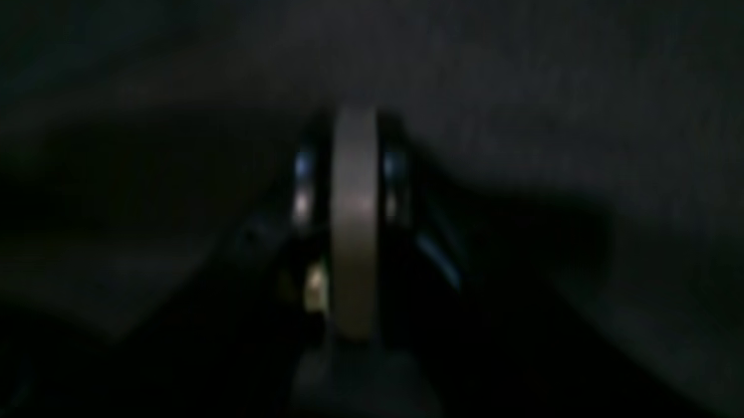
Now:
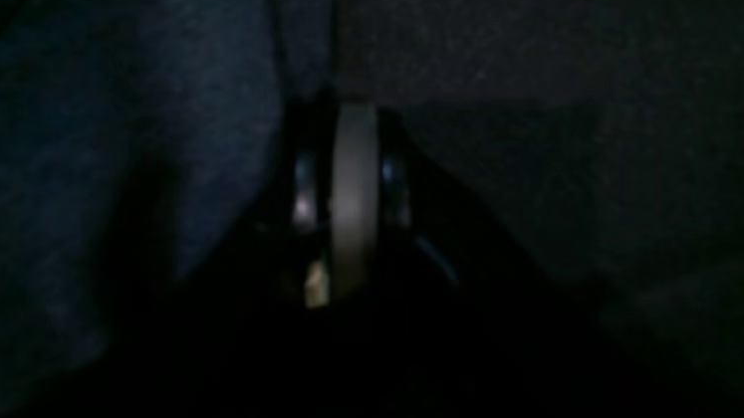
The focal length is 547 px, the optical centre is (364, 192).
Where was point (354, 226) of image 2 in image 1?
moved
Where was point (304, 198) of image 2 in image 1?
on the gripper
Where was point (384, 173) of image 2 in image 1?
on the gripper
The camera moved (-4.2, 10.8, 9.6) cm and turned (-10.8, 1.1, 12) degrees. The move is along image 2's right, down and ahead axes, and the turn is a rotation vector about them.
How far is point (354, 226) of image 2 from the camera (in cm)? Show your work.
Same point in image 1: it moved, so can't triangulate
Estimated depth ≈ 8.8 cm
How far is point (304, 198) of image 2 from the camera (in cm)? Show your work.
Same point in image 1: it moves with the camera, so can't triangulate
Estimated depth ≈ 8.4 cm
